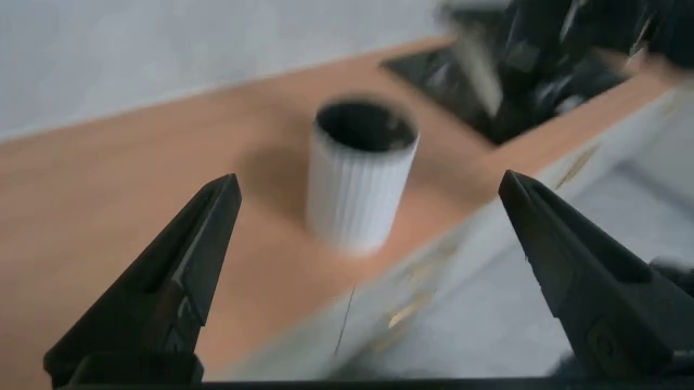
farther object (the point at (172, 80) | the point at (242, 234)) - the point at (172, 80)
depth to the point at (680, 209) - 1777 mm
sensor-to-point at (381, 368) distance - 1207 mm
point-to-point distance the point at (284, 304)–the point at (27, 61) - 593 mm
viewer distance to the point at (284, 304) - 496 mm
the point at (378, 178) range from camera - 419 mm
dist the point at (378, 178) to the point at (242, 234) - 265 mm
depth of the point at (27, 61) - 585 mm
